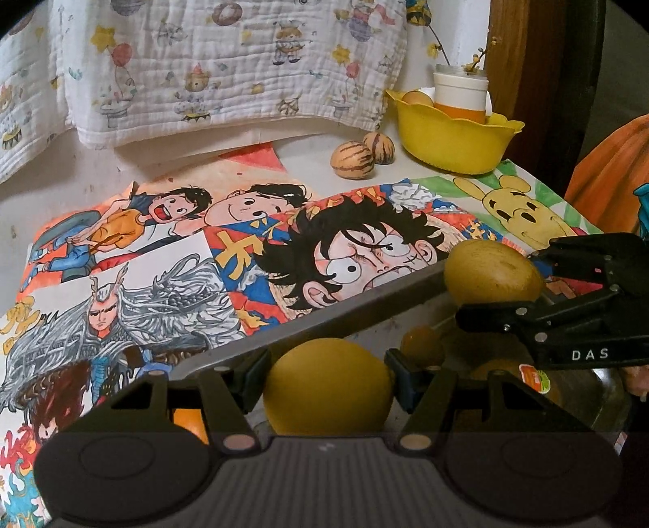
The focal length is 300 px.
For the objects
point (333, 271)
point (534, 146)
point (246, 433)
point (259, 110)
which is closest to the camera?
point (246, 433)

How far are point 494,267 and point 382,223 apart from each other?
0.143 metres

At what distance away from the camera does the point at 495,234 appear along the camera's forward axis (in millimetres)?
279

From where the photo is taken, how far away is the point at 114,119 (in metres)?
0.214

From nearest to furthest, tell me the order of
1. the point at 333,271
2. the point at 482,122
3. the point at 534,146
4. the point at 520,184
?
the point at 333,271 → the point at 482,122 → the point at 520,184 → the point at 534,146

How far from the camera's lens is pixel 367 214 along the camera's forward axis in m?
0.307

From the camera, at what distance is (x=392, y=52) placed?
1.134 ft

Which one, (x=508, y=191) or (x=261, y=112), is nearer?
(x=261, y=112)

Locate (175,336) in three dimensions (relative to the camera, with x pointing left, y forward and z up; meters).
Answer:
(0.108, 0.190, -0.039)

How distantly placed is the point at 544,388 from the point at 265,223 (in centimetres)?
27.0

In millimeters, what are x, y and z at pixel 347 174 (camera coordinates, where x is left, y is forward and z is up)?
(-25, 362, 134)

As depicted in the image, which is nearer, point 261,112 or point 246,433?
point 246,433

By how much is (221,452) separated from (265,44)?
40.2 cm

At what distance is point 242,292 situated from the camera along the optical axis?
22.4 cm

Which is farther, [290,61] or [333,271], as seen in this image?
[290,61]

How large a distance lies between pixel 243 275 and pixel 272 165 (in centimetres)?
22.0

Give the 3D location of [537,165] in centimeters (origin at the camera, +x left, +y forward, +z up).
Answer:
(-49.0, 53.8, 27.2)

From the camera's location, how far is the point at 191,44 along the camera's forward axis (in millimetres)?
233

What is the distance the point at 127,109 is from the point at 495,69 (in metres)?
0.573

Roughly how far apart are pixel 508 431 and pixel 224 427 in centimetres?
6.9

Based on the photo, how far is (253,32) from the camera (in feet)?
0.855

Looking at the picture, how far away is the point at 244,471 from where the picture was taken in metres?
0.047

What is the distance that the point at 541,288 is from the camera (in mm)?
169
